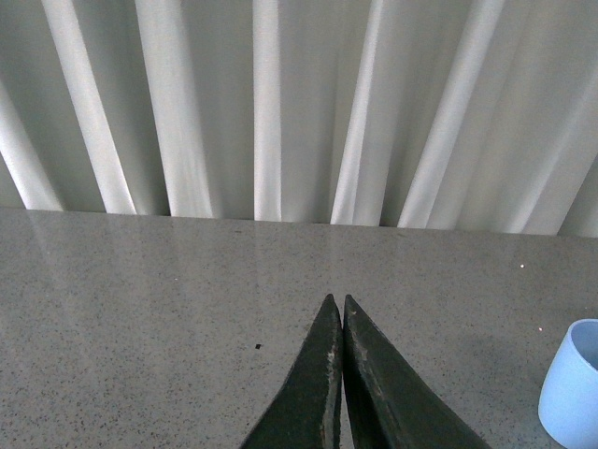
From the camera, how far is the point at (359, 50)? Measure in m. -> 0.516 meters.
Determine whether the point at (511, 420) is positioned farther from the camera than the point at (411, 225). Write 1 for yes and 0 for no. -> 0
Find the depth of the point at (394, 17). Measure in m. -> The point at (394, 17) sits about 0.471 meters away.
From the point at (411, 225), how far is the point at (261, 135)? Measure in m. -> The distance is about 0.303 meters.
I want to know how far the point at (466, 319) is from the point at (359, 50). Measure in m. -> 0.388 meters
